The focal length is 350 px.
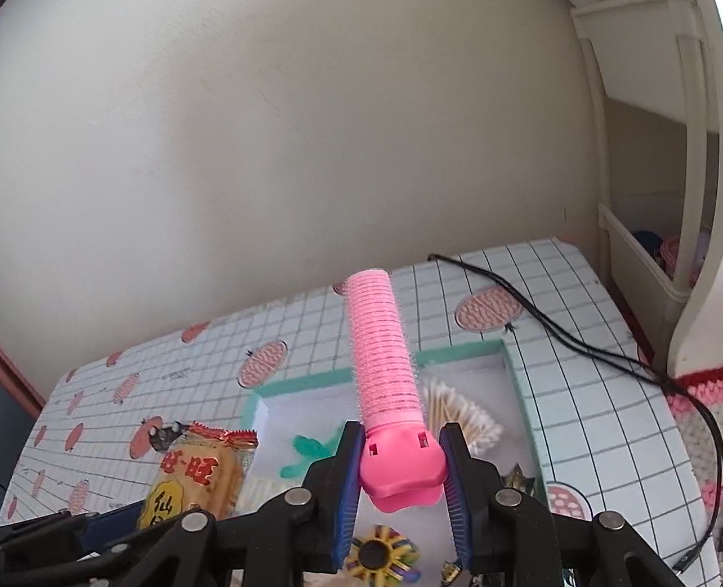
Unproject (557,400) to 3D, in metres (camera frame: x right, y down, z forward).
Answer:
(0.145, 0.077, 0.218)

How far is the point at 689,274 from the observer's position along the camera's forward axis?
20.9 centimetres

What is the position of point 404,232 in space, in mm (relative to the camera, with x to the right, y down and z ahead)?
(59, -87, 488)

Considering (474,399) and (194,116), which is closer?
(474,399)

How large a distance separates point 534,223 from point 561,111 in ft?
0.554

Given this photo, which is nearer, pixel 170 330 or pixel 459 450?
pixel 459 450

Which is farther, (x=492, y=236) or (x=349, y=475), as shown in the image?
(x=492, y=236)

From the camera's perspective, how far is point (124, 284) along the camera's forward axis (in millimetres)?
615

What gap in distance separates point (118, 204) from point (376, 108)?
1.569 ft

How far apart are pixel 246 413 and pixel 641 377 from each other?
33.4cm

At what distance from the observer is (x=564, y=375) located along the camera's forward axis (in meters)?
0.232

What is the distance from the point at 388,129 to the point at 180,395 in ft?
1.428

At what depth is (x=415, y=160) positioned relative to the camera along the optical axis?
0.426m

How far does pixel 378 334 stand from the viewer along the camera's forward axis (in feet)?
0.455

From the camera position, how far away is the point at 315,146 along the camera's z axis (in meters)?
0.430

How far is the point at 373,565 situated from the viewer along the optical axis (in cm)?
13.8

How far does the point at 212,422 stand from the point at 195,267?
0.323 metres

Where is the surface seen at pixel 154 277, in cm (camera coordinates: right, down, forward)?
(-40.7, -4.4, 59.3)

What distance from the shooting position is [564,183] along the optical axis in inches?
15.74

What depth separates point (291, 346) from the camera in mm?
391

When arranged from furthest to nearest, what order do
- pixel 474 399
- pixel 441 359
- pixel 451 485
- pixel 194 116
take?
pixel 194 116
pixel 441 359
pixel 474 399
pixel 451 485

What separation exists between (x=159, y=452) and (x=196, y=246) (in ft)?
1.115

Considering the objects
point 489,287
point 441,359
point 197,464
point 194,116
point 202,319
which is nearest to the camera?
point 197,464
